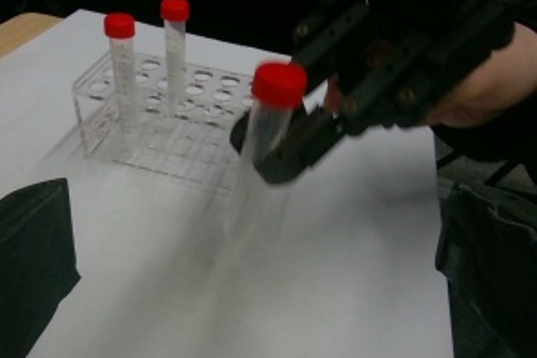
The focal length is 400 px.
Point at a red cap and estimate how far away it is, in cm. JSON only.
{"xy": [279, 86], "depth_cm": 15.2}
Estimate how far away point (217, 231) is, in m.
0.309
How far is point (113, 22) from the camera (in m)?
0.271
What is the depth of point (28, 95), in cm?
42.0
